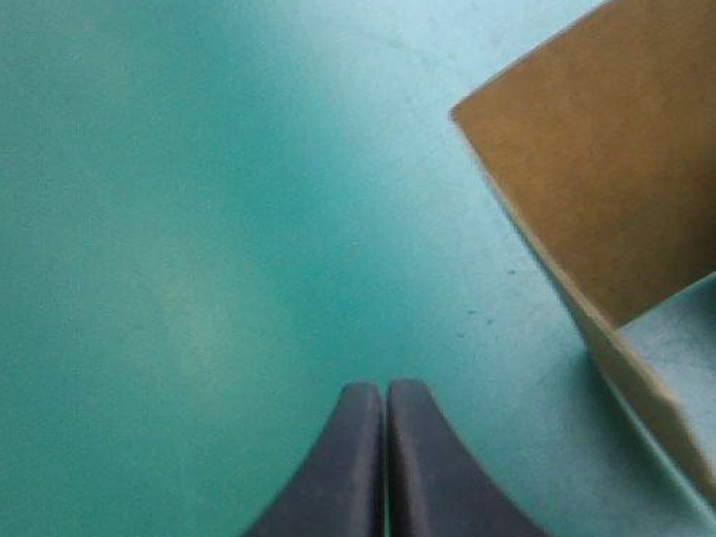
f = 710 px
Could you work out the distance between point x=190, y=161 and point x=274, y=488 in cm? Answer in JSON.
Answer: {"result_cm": 21.1}
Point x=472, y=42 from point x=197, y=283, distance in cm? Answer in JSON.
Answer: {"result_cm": 21.5}
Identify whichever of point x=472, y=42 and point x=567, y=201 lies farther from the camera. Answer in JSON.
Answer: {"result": "point x=472, y=42"}
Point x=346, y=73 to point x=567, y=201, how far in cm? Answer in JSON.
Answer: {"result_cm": 20.9}
